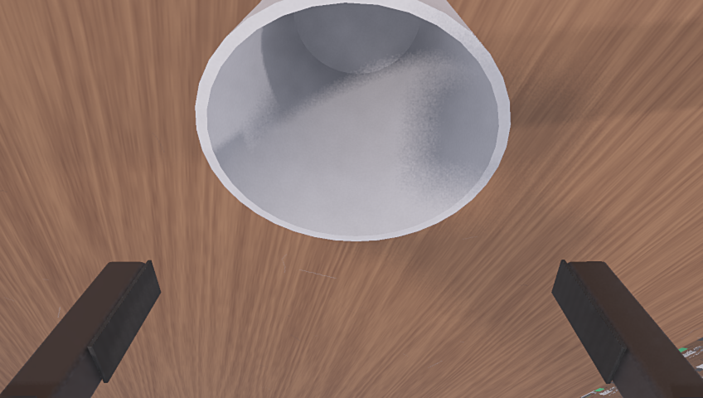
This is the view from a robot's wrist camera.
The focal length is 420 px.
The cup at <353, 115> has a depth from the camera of 7in.
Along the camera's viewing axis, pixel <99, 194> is 11in out.
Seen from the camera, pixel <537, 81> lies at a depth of 8in.
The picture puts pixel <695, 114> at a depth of 8in.
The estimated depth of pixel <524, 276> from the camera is 13in.
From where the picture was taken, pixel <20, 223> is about 12in away.
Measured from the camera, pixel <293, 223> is 6in away.
